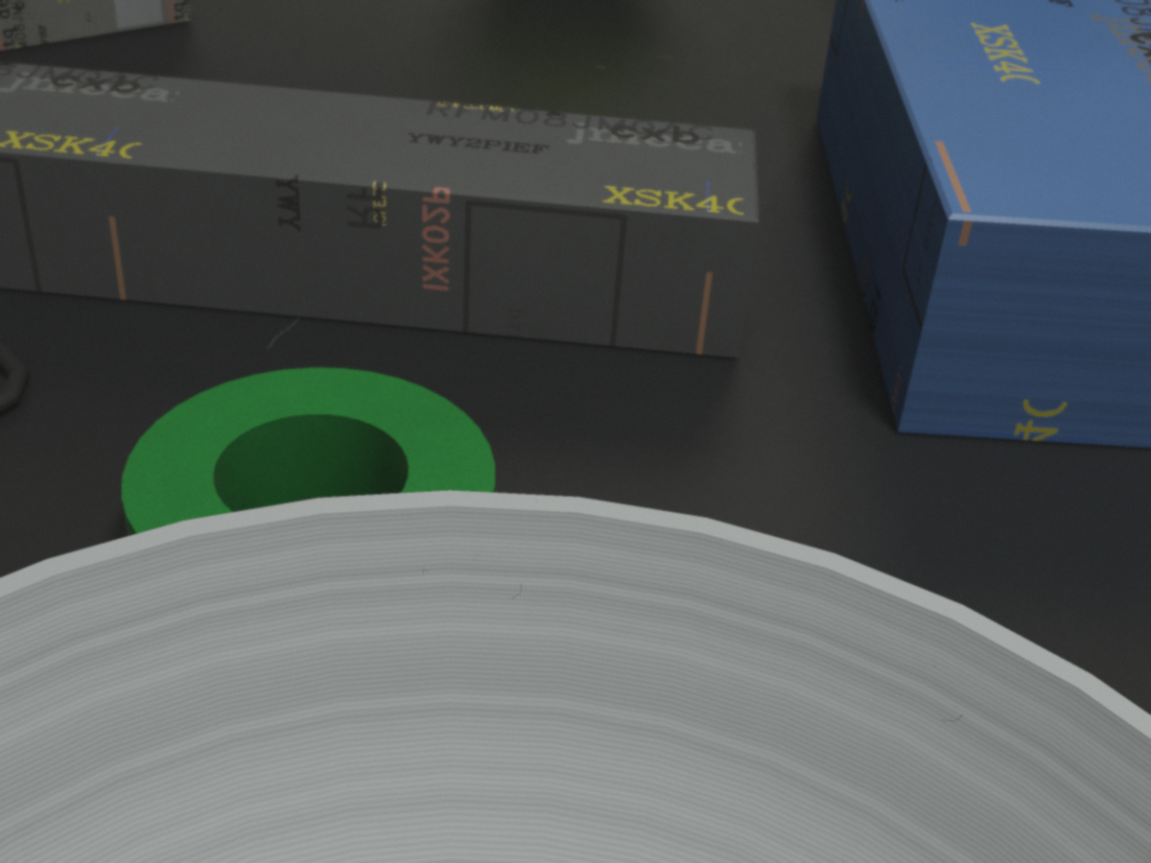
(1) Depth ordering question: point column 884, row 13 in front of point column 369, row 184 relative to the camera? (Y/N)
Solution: N
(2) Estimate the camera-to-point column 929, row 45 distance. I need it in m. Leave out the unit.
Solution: 0.334
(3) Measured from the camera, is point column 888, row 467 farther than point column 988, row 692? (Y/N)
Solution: Y
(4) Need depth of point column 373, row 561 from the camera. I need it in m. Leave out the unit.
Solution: 0.184
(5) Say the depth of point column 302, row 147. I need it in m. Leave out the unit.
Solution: 0.308
